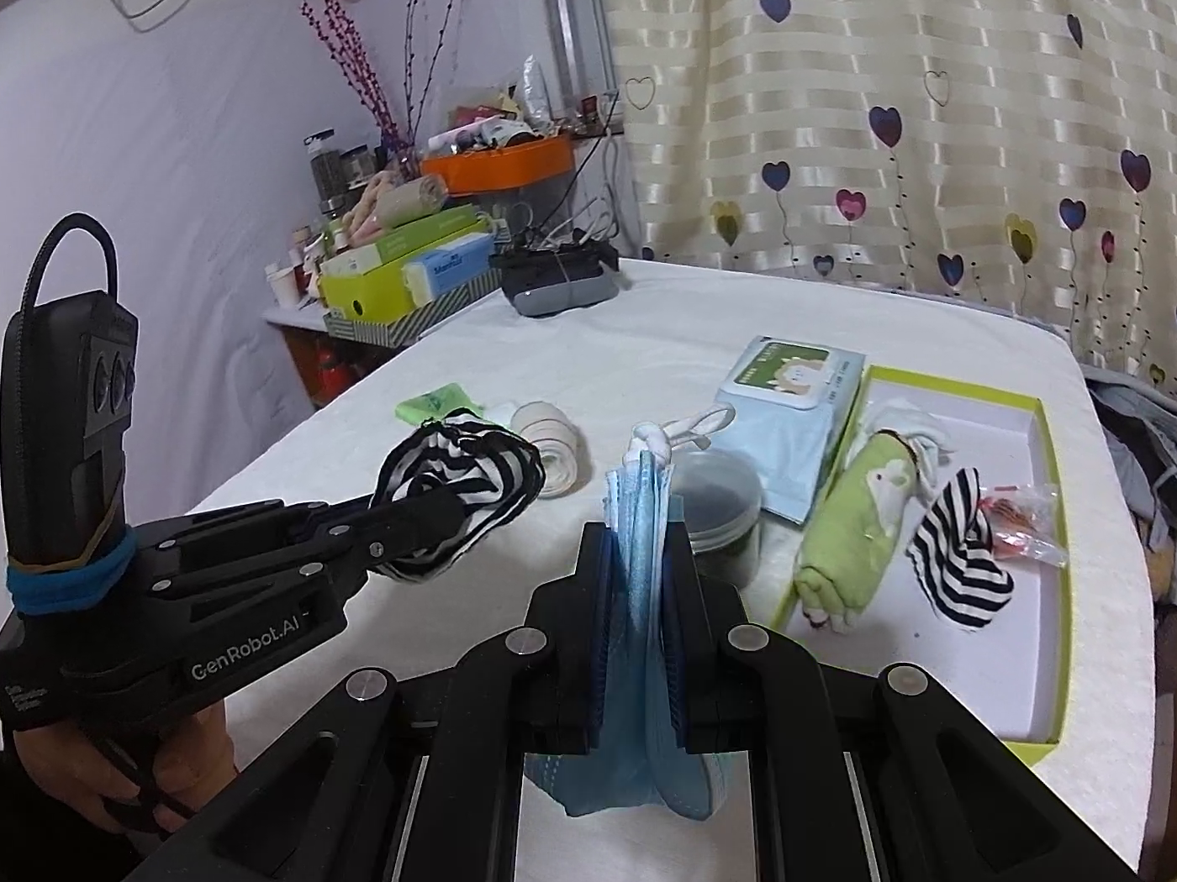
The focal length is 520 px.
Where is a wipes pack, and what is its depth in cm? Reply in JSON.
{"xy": [792, 393], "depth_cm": 30.2}
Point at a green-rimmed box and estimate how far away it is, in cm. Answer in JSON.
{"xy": [1007, 669], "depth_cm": 18.6}
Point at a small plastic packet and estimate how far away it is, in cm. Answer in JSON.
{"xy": [1021, 514], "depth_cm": 22.8}
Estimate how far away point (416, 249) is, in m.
0.722
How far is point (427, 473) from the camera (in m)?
0.175
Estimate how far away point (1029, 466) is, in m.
0.297
